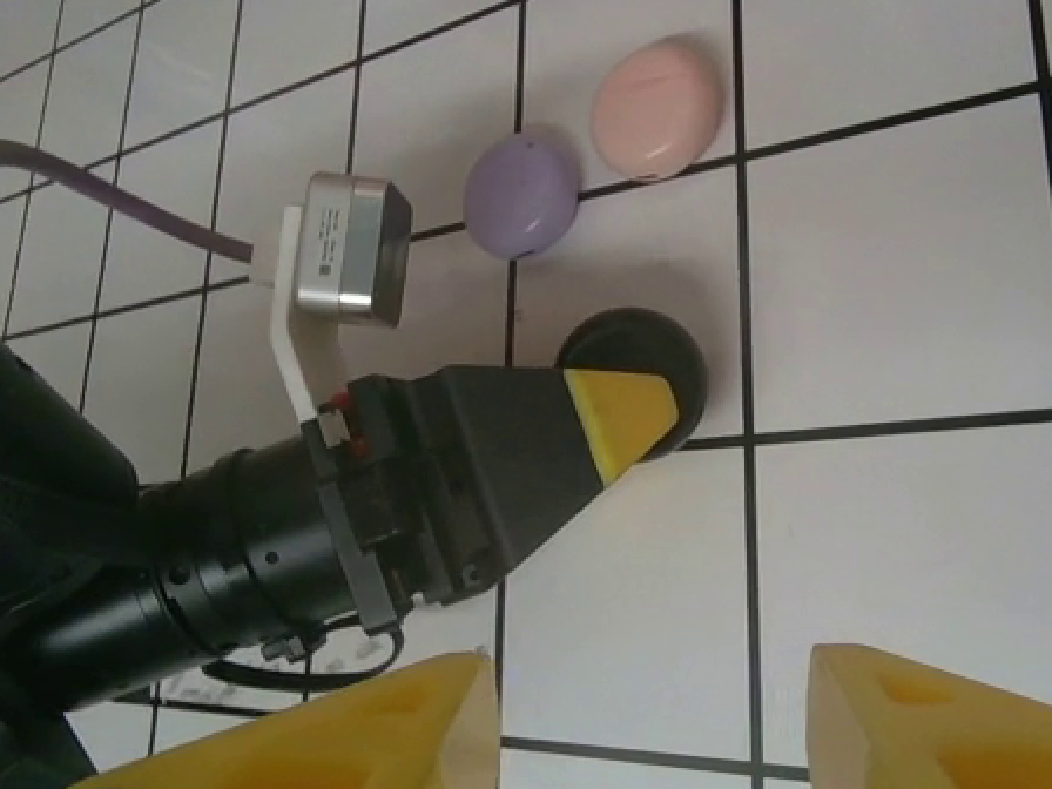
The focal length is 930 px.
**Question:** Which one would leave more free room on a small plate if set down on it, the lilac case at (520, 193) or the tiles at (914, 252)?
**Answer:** the lilac case

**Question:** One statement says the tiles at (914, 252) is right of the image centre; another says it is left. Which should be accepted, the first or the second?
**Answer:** the first

